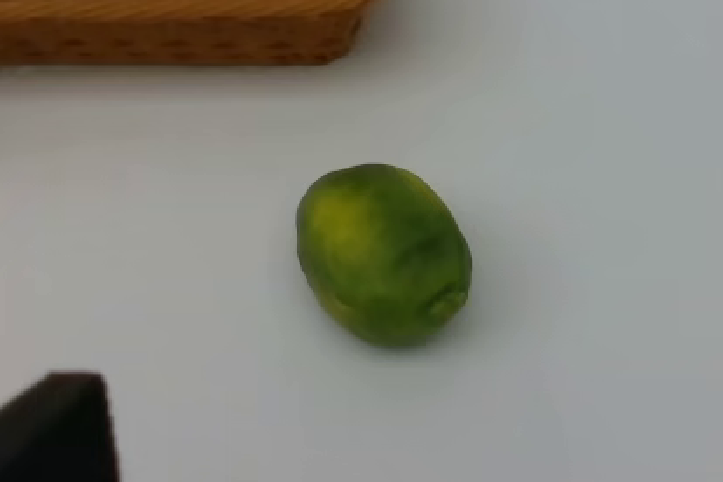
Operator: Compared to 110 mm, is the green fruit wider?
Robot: no
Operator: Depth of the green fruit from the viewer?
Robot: 392 mm
